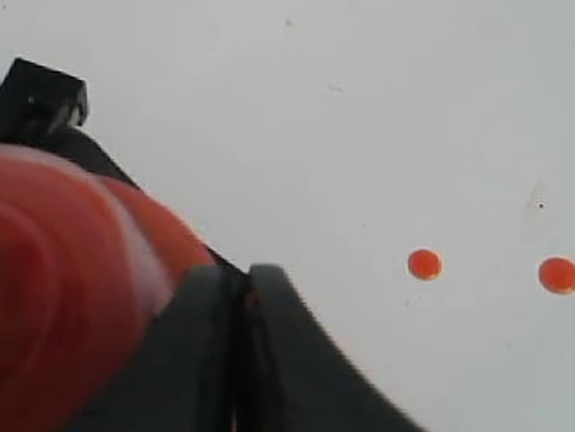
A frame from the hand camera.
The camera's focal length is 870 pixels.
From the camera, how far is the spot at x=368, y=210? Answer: From the viewpoint of this photo, the spot at x=368, y=210 is 29.5 cm away.
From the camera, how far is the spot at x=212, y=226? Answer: From the viewpoint of this photo, the spot at x=212, y=226 is 29.6 cm away.
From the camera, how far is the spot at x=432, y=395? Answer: From the viewpoint of this photo, the spot at x=432, y=395 is 26.9 cm away.
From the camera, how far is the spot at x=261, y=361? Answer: From the viewpoint of this photo, the spot at x=261, y=361 is 9.2 cm away.
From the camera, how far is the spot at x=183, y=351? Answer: From the viewpoint of this photo, the spot at x=183, y=351 is 9.2 cm away.
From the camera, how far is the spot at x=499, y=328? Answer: From the viewpoint of this photo, the spot at x=499, y=328 is 27.6 cm away.
